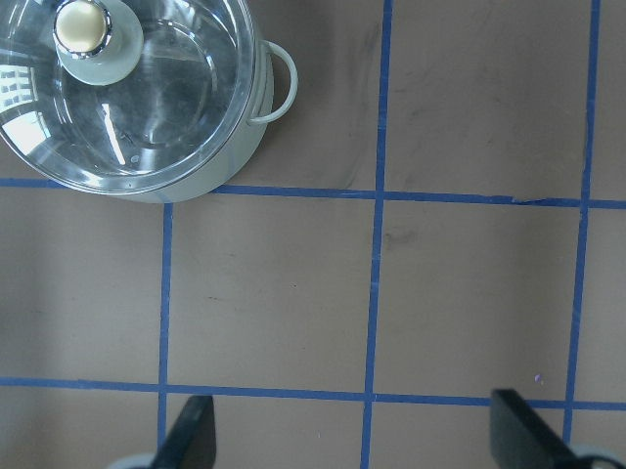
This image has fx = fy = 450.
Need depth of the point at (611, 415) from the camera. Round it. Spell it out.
Twenty-one inches.
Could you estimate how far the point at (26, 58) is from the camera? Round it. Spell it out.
Sixteen inches.
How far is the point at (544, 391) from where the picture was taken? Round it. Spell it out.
Twenty-one inches.
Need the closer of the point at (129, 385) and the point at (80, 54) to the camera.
The point at (80, 54).
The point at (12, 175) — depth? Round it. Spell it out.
Twenty-one inches.
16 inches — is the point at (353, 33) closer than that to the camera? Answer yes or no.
No.
